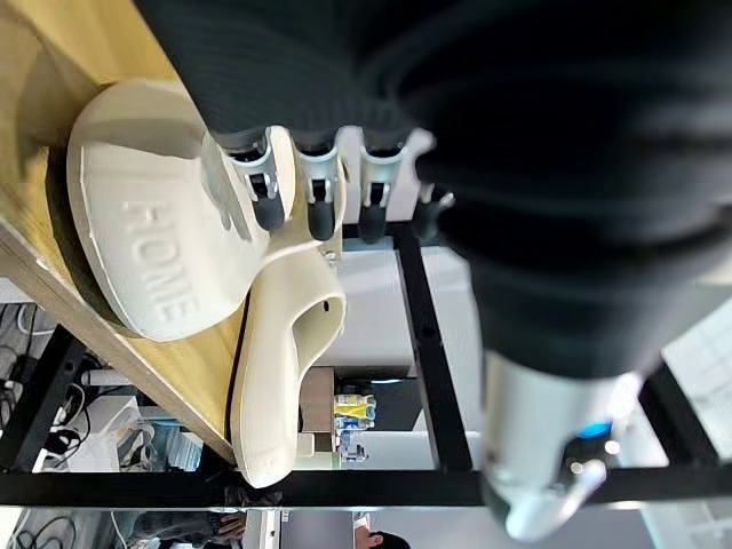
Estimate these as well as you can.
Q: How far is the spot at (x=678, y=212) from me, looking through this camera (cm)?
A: Around 4.1 cm.
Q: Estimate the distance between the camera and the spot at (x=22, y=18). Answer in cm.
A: Around 8.7 cm.
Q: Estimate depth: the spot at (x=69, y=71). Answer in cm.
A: Around 10.2 cm.
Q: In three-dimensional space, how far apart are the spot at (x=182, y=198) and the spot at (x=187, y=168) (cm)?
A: Around 0.8 cm.
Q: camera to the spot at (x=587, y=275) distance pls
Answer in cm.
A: Around 4.3 cm.
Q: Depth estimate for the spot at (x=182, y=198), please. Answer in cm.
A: Around 10.1 cm.
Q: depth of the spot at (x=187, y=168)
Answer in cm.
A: Around 10.1 cm.
